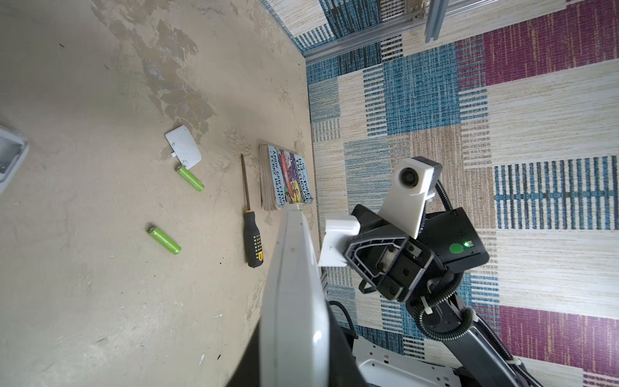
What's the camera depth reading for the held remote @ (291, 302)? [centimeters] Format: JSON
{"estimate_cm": 5.8}
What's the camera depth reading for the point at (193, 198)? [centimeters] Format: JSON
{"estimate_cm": 29.9}
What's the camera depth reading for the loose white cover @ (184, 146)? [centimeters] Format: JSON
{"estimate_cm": 28.5}
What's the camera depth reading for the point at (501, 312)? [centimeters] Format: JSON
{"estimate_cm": 59.6}
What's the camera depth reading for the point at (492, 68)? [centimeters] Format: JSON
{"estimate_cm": 57.4}
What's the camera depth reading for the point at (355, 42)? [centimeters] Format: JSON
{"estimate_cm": 70.8}
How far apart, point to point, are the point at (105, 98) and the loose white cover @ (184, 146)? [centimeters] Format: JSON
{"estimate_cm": 8.8}
